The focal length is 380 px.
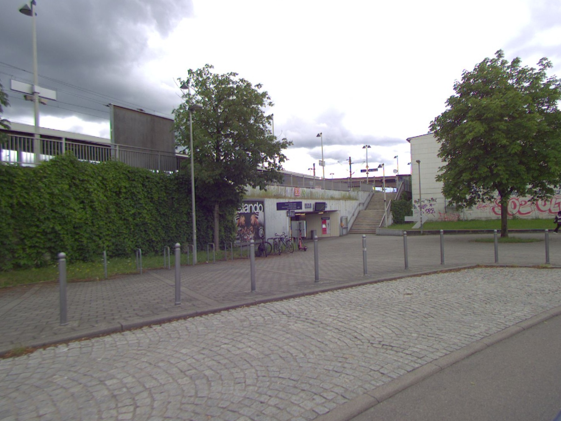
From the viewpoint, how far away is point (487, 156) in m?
22.0

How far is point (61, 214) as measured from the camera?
527 inches

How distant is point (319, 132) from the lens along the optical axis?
41.4 meters

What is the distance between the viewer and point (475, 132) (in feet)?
66.0

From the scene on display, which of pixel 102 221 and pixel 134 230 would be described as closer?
pixel 102 221

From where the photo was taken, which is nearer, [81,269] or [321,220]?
[81,269]

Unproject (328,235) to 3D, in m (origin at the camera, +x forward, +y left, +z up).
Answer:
(37.68, -4.70, -2.40)

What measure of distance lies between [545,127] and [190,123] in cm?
1892

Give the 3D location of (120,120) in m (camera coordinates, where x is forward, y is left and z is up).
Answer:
(17.00, 7.18, 3.88)

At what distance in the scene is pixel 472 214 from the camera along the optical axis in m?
37.4

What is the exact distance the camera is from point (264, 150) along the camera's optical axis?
1679 centimetres

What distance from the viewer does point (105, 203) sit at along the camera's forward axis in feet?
49.8

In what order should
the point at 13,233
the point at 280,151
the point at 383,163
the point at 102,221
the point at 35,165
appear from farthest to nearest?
the point at 383,163
the point at 280,151
the point at 102,221
the point at 35,165
the point at 13,233

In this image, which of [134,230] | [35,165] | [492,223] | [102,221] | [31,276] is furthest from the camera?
[492,223]

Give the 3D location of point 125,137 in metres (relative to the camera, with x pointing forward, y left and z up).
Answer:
(17.28, 7.07, 3.17)

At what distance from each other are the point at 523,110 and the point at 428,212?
18.6 metres

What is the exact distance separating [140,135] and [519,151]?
21717mm

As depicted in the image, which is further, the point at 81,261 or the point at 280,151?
the point at 280,151

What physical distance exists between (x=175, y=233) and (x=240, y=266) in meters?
6.67

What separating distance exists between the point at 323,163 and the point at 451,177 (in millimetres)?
18857

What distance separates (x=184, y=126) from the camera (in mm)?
17399

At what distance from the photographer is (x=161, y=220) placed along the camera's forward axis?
17370 mm

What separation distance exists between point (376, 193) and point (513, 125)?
27455 mm
